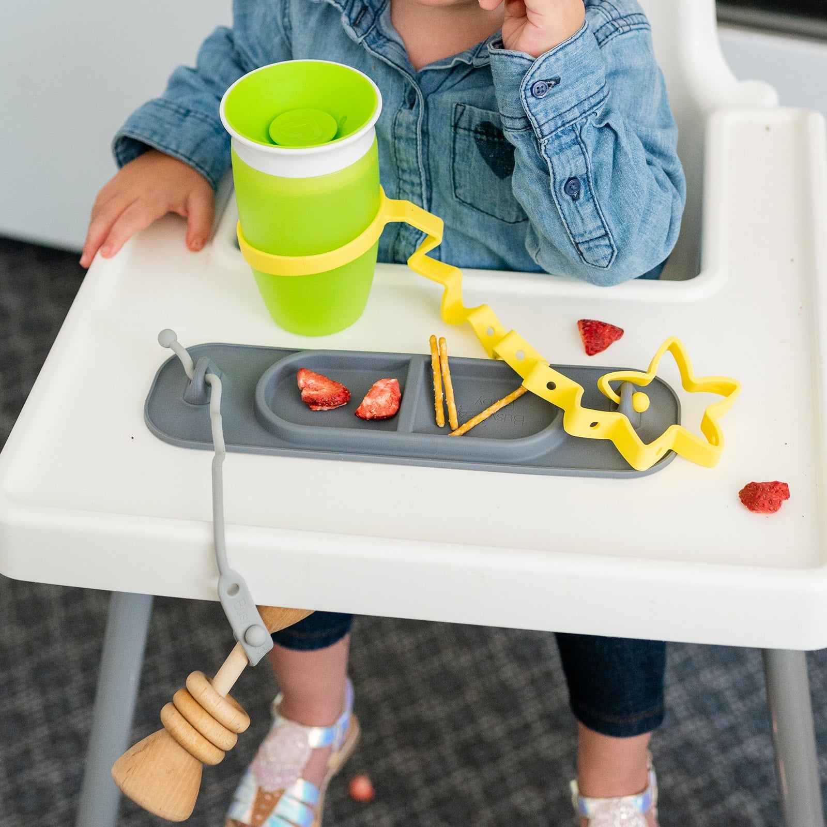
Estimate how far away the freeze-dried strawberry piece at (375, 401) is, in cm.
57.0
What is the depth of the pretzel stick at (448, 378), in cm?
57.9
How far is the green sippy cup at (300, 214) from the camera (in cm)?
56.5
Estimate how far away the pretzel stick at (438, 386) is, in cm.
57.8
